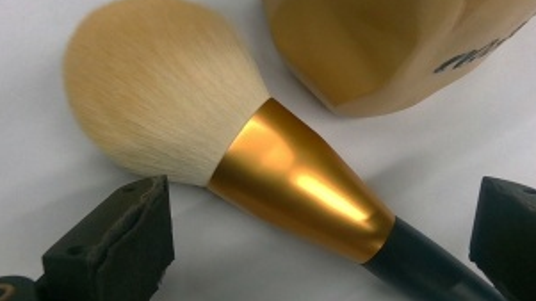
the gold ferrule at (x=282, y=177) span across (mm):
23
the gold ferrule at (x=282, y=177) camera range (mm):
98
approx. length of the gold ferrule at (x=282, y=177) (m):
0.046
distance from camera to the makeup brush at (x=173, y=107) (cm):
9.2
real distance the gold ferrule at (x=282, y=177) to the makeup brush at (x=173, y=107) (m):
0.031
